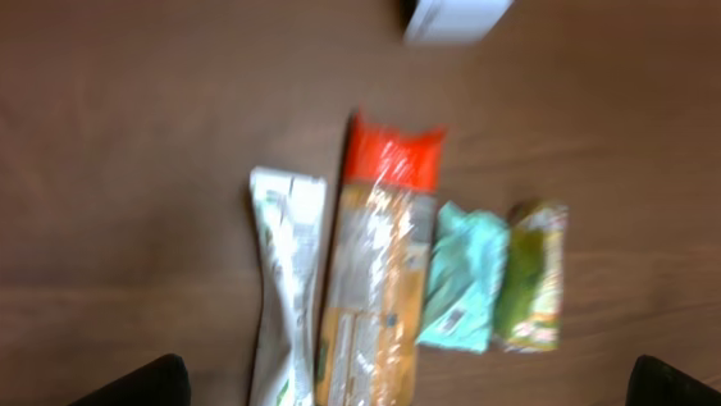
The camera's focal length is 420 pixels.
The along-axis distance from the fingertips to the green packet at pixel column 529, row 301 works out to 23.6 centimeters.
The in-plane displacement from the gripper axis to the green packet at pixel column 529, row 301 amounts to 11.5 centimeters right and 14.8 centimeters down.
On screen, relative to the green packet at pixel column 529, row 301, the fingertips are lower.
